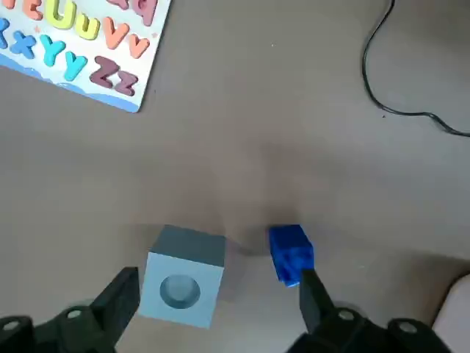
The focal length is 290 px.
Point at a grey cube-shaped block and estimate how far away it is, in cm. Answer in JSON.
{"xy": [186, 257], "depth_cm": 33.8}
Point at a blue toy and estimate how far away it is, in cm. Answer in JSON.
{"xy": [291, 246], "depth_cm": 35.6}
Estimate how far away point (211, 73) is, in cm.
35.2
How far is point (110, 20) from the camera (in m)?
0.33
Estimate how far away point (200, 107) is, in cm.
36.3
